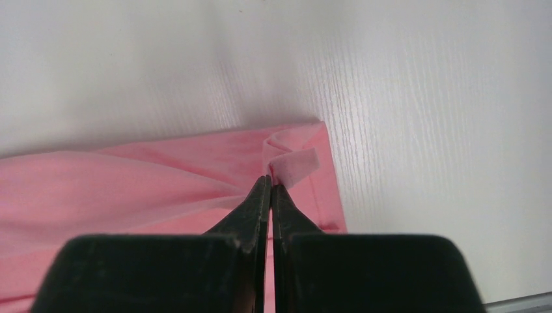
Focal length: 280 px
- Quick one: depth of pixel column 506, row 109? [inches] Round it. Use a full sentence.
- The distance between the lens and pixel column 506, row 109 is 9 in.
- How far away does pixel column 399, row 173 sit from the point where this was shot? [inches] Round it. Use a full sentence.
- The range from the camera to pixel column 399, row 173 is 10 in.
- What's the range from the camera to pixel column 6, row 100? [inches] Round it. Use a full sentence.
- The range from the camera to pixel column 6, row 100 is 9 in.
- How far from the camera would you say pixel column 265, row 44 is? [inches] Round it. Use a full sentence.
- Looking through the camera, pixel column 265, row 44 is about 9 in away.
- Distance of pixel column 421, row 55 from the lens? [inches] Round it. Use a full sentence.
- By my estimate, pixel column 421, row 55 is 9 in from the camera.
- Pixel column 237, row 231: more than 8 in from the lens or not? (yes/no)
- No.
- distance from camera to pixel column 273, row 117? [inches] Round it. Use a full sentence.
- From the lens, pixel column 273, row 117 is about 9 in away.
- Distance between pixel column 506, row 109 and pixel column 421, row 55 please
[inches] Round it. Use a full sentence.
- The actual distance between pixel column 506, row 109 and pixel column 421, row 55 is close to 4 in.
